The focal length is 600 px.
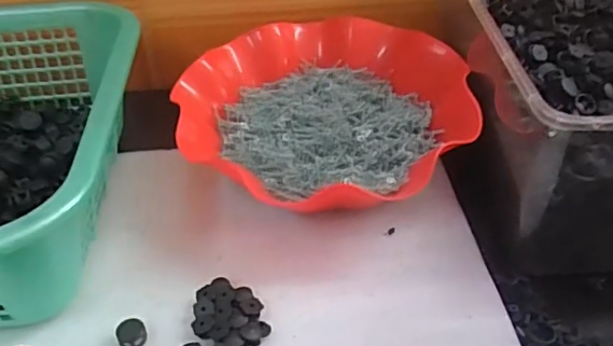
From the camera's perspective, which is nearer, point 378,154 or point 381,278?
point 381,278

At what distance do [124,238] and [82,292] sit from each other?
0.054 m

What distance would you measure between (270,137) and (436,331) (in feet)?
0.635

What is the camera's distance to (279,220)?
44.8 cm

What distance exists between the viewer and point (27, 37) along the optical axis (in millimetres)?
525

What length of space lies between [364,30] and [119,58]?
0.720 ft

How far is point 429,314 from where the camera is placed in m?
0.379

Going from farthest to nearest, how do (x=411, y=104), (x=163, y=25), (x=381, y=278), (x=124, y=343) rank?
1. (x=163, y=25)
2. (x=411, y=104)
3. (x=381, y=278)
4. (x=124, y=343)

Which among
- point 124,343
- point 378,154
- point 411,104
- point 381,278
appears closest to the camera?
point 124,343

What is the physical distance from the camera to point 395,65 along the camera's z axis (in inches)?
20.78

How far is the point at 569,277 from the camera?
1.318 ft

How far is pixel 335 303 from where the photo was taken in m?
0.386

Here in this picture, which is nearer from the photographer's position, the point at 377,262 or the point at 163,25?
the point at 377,262

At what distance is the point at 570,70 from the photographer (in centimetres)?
47.7

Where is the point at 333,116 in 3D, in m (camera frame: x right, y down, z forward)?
(0.022, -0.045, 0.486)

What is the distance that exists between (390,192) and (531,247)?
0.098m

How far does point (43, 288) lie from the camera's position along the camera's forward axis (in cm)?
36.0

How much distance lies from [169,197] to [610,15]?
40.7cm

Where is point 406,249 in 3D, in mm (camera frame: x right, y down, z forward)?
(70, 53, 422)

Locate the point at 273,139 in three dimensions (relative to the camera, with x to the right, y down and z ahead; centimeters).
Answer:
(-2.6, -2.6, 46.8)

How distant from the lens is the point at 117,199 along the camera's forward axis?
46.7cm

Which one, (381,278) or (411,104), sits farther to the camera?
(411,104)

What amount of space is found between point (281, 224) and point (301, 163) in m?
0.048
